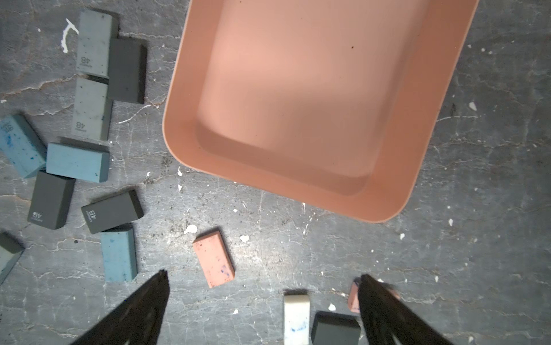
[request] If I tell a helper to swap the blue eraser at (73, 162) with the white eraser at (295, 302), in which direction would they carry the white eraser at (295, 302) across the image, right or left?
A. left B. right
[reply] A. left
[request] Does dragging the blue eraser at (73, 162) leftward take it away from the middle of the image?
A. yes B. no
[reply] A. yes
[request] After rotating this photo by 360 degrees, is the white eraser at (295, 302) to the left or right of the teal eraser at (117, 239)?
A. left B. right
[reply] B. right
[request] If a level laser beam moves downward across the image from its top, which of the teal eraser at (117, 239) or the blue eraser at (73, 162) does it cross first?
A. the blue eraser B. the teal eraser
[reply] A. the blue eraser
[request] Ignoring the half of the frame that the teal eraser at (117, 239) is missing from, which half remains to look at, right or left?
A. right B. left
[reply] B. left
